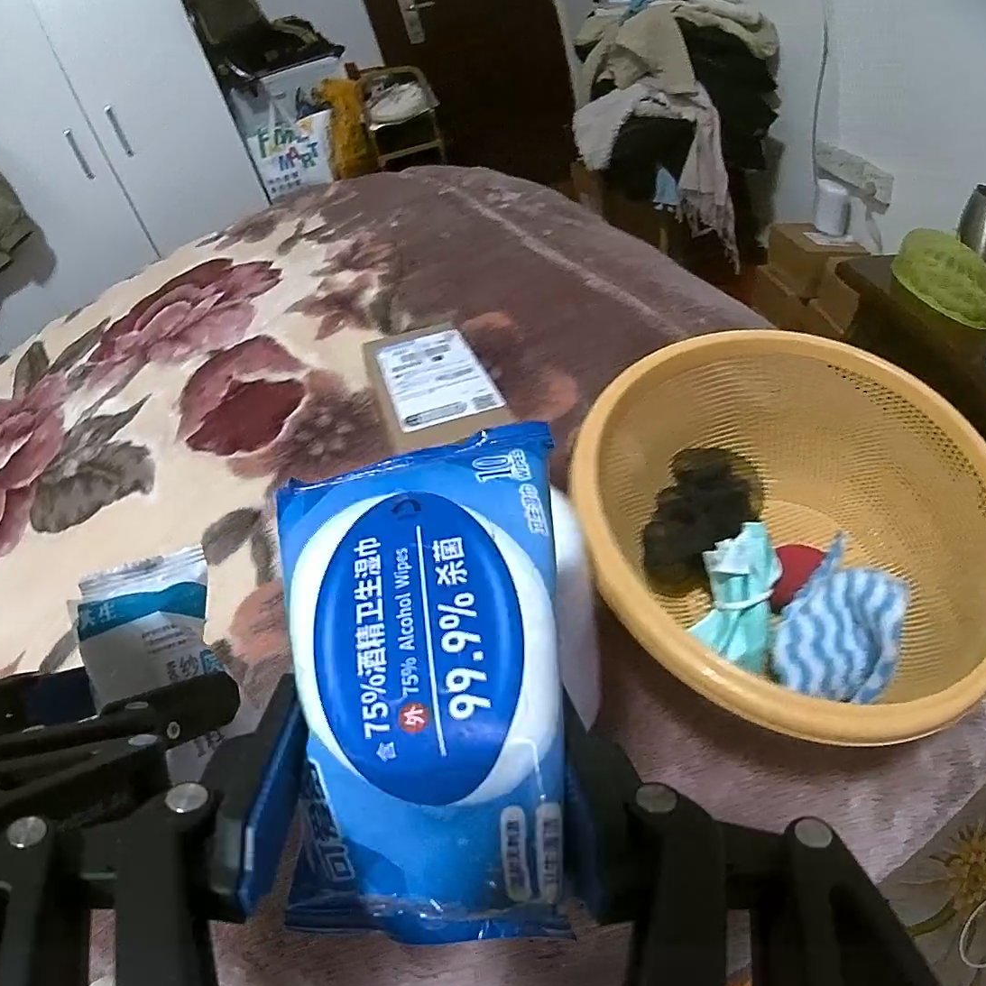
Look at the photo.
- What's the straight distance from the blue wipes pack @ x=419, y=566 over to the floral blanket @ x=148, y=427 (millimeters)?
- 645 mm
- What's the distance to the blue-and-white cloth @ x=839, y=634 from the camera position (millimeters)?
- 218 mm
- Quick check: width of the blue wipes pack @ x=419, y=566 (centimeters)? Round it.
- 5 cm
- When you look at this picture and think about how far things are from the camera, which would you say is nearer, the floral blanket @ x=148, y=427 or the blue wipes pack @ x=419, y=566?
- the blue wipes pack
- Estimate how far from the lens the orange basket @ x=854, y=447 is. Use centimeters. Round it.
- 29 cm
